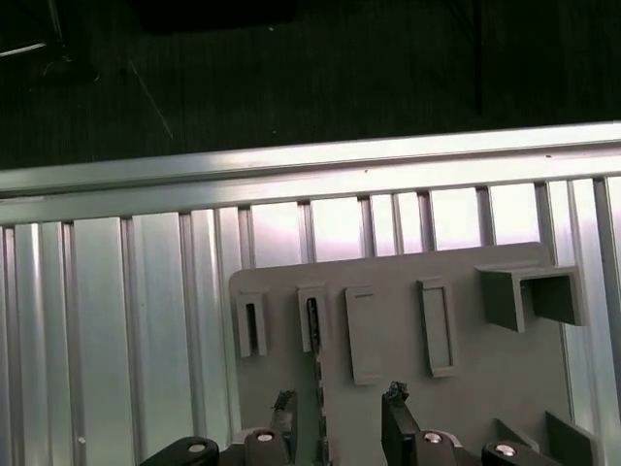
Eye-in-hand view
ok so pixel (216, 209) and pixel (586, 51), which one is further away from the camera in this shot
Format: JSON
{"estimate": "pixel (586, 51)"}
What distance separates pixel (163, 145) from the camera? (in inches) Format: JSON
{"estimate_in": 41.0}
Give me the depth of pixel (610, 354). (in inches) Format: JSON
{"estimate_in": 9.8}
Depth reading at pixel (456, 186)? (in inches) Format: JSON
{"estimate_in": 10.1}
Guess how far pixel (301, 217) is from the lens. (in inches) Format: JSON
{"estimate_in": 10.0}
